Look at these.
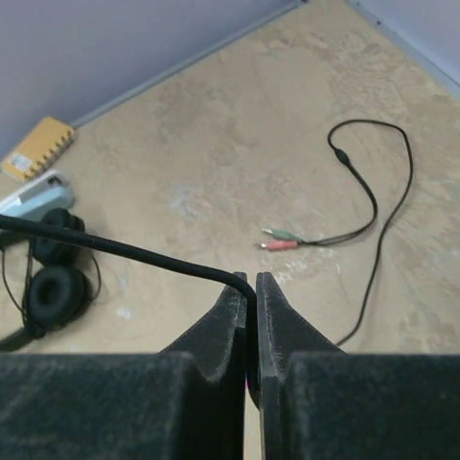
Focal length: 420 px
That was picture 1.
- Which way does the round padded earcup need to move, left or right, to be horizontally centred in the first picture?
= right
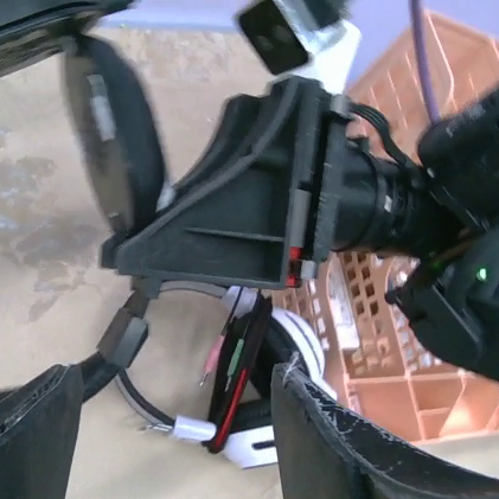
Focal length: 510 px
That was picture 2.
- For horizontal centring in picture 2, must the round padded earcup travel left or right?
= right
